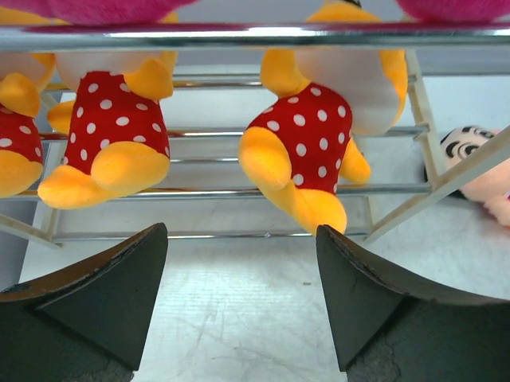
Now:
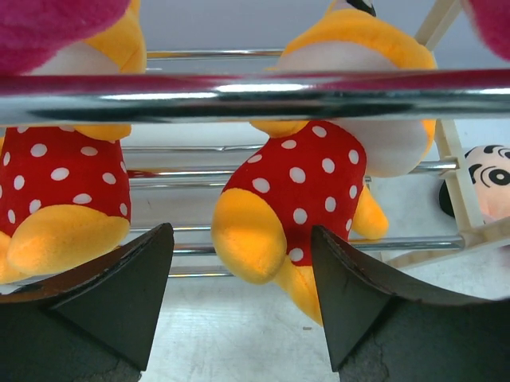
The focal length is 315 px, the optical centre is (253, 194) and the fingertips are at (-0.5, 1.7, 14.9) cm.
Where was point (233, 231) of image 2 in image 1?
[254, 149]
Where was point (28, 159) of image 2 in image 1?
[98, 111]
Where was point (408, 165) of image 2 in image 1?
[385, 123]
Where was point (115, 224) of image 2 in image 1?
[162, 160]
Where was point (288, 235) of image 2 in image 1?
[292, 162]
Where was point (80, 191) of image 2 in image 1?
[137, 133]
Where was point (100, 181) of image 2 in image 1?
[151, 128]
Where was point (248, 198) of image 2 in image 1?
[264, 133]
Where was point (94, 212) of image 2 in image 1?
[148, 148]
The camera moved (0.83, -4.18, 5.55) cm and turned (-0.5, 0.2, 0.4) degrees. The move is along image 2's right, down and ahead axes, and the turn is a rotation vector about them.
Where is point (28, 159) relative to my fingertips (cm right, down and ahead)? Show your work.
Same point in image 1: (98, 111)
Lens distortion: small
Corrected for the turn = (98, 111) rotated by (0.5, -0.2, -0.4) degrees = (96, 109)
Shift in x = 96 - 28 = 68 px
Pixels from centre = 96 - 253 = -157 px
Depth = (focal length * move right - pixels from centre * move ahead) / shift = (315 * 0.83 - (-157) * 5.55) / 68 = (261.45 - (-871.35)) / 68 = 1132.8 / 68 = 16.7 cm
Right of the camera ~ -12.2 cm
Down from the camera ~ -1.9 cm
From the fingertips = (right, down, depth) - fingertips = (-12.2, -1.9, 16.7) - (-0.5, 1.7, 14.9) = (-11.7, -3.6, 1.8) cm
Between the fingers? no
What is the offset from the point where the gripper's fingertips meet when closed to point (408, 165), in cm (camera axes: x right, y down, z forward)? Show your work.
Same point in image 1: (385, 123)
Lens distortion: small
Corrected for the turn = (385, 123) rotated by (0.5, -0.2, -0.4) degrees = (383, 119)
Shift in y = 119 - 165 = -46 px
Pixels from centre = 119 - 194 = -75 px
Depth = (focal length * move down - pixels from centre * move ahead) / shift = (315 * (-4.18) - (-75) * 5.55) / (-46) = (-1316.7 - (-416.25)) / (-46) = -900.45 / (-46) = 19.6 cm
Right of the camera = (x - centre x) * depth / focal length = (408 - 253) * 19.6 / 315 = 9.6 cm
Down from the camera = (y - centre y) * depth / focal length = (165 - 194) * 19.6 / 315 = -1.8 cm
From the fingertips = (right, down, depth) - fingertips = (9.6, -1.8, 19.6) - (-0.5, 1.7, 14.9) = (10.1, -3.5, 4.7) cm
Between the fingers? no
